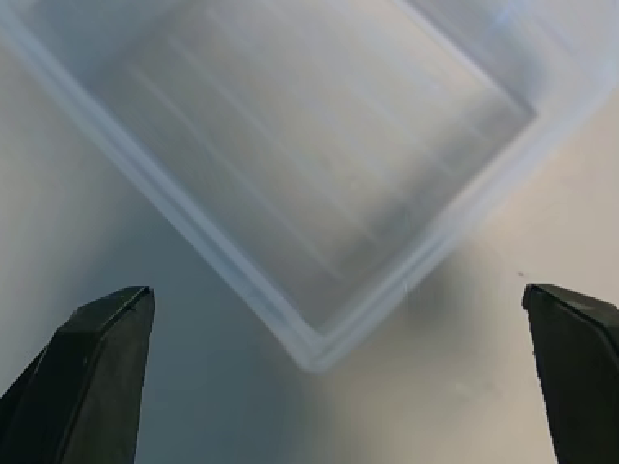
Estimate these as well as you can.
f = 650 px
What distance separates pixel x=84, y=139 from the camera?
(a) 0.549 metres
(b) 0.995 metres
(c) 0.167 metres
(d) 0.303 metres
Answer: c
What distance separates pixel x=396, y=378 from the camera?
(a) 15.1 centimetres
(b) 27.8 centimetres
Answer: a
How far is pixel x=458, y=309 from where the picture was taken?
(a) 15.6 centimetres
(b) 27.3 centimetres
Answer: a
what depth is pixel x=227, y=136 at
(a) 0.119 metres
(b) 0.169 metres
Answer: b
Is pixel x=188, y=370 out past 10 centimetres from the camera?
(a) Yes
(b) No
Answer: a
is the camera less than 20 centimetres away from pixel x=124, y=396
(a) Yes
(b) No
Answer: a
